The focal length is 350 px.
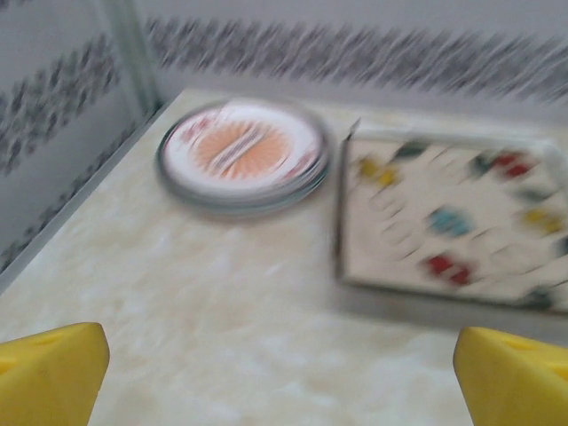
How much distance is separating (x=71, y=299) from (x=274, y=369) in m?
0.188

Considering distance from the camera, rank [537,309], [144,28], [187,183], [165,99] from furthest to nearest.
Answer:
[165,99] > [144,28] > [187,183] > [537,309]

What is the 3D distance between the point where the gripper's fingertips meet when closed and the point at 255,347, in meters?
0.187

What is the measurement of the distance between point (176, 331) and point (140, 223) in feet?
0.442

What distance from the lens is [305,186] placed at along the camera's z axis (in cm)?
35.0

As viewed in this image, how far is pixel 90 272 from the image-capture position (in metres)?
0.321

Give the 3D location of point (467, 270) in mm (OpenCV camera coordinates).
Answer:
(144, 41, 263)

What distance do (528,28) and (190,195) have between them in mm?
424

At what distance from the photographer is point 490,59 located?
1.398ft

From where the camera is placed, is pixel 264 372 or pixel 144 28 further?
pixel 144 28

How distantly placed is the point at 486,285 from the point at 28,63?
489mm

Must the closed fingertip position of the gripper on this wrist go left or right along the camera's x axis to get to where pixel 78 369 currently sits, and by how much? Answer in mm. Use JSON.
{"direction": "left", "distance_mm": 49}

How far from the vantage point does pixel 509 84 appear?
440mm

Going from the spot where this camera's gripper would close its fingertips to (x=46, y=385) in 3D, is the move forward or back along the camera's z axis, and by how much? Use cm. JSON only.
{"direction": "back", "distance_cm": 2.2}

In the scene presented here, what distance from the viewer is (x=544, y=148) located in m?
0.374

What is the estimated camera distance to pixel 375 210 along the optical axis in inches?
12.18

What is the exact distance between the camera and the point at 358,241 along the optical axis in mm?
284

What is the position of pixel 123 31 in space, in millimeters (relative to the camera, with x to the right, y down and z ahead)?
(-216, -258, 484)

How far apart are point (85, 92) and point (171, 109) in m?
0.116

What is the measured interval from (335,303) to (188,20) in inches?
16.90

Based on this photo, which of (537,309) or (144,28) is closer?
(537,309)

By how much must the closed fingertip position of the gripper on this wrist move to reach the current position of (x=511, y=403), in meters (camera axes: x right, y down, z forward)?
(0.049, 0.006, -0.020)

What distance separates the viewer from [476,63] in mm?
433

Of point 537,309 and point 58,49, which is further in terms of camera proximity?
point 58,49

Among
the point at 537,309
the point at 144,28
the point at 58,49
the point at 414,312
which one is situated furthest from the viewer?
the point at 144,28

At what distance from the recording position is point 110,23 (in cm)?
47.0

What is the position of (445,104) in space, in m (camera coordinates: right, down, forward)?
(0.231, -0.153, 0.476)
